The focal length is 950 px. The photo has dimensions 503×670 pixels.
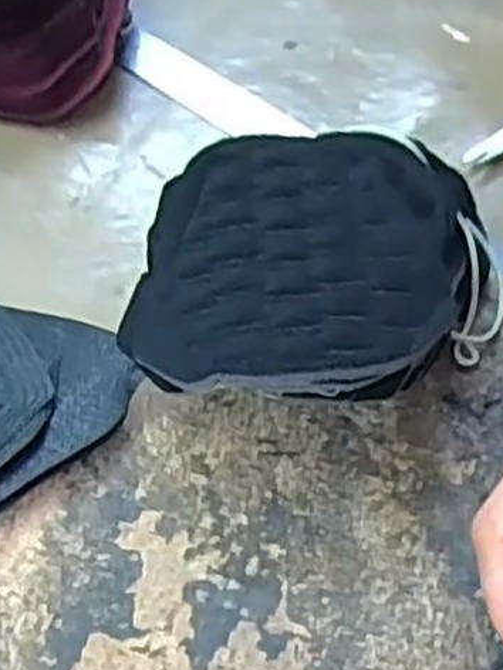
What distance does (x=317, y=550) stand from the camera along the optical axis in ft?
0.92

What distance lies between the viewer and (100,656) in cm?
25.3

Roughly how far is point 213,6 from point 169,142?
0.10m

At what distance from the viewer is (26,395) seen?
29.8cm

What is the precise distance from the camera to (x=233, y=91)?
45.5 cm

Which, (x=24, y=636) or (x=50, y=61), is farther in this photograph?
(x=50, y=61)

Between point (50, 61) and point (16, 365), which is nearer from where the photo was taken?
point (16, 365)

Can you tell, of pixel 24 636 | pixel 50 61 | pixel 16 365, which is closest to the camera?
pixel 24 636

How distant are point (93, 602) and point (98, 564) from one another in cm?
1.3

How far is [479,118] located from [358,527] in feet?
0.77

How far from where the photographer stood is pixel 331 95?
0.46 metres

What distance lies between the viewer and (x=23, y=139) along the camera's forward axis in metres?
0.42

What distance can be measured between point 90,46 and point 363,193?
6.42 inches

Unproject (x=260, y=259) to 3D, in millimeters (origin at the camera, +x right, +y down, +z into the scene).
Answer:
(3, -23, 307)

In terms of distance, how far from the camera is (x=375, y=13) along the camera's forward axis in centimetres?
49.3

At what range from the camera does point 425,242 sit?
1.037ft

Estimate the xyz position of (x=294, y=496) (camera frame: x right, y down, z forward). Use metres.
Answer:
(0.014, 0.050, 0.293)

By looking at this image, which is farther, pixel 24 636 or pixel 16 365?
pixel 16 365

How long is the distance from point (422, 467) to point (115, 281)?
0.14 m

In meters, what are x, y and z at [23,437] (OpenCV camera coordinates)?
(-0.070, 0.031, 0.287)

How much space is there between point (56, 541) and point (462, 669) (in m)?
0.12

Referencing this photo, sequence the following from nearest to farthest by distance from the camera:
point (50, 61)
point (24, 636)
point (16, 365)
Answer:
point (24, 636) < point (16, 365) < point (50, 61)

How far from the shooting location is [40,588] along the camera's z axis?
0.874 ft
